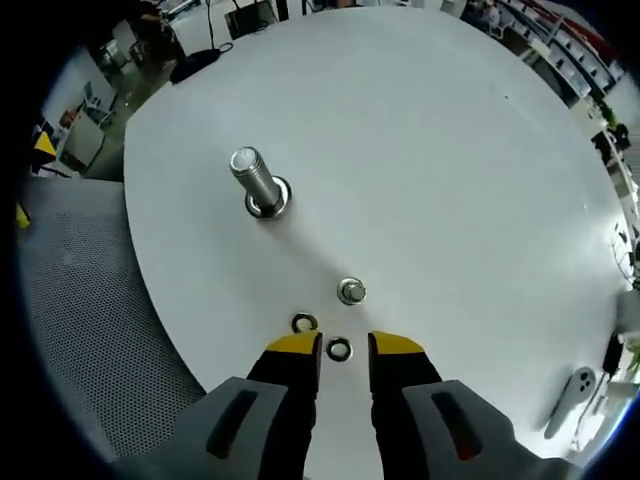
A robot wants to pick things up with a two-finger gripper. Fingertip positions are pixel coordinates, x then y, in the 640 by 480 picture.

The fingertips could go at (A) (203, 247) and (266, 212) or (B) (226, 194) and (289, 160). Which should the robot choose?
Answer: B

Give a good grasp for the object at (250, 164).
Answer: [[235, 202], [285, 167]]

